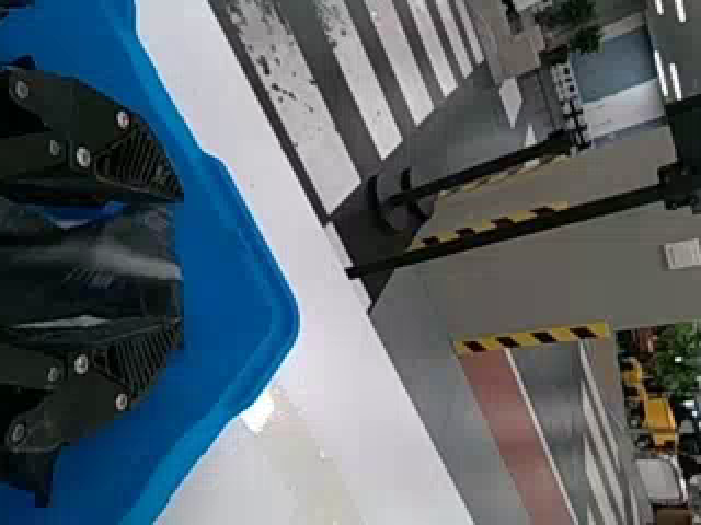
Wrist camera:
what depth is the blue bin seen at x=246, y=263 at
A rough figure will do.
Answer: 0.3m
Please determine how far apart the blue bin seen at x=246, y=263 and the point at x=301, y=132 are. A rough figure will do.
Answer: 1.8m
What's the distance to the point at x=507, y=327 from the camera position? A rough figure will do.
Answer: 2.6m
Could you tell me how far apart the point at x=397, y=211 and the point at x=452, y=302 really are? A rough figure will do.
Answer: 0.6m
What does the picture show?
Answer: It shows a black robot gripper over a blue container on a white surface, in an indoor space with striped floor markings.
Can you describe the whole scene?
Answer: A sideways view shows black gripper fingers over a blue container on a white surface. Beyond it is a grey floor with white stripes and a red band, along with black poles and a grey wall or pillar edged with yellow-and-black tape. Green plants and yellow chairs are visible in the background.
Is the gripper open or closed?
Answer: It looks partly open.
